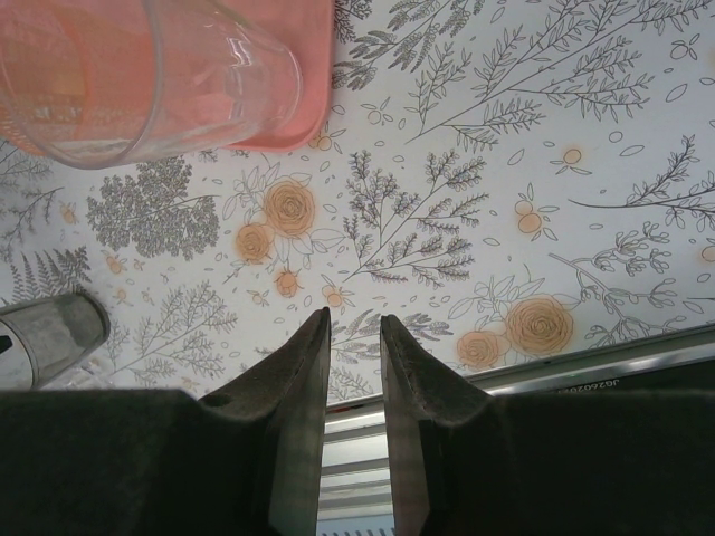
How far does the salmon-pink rectangular tray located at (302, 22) sit to either side of the jaws? -> 1.3 inches left
How far off is the salmon-pink rectangular tray from whoever took this picture? -> About 10.4 inches
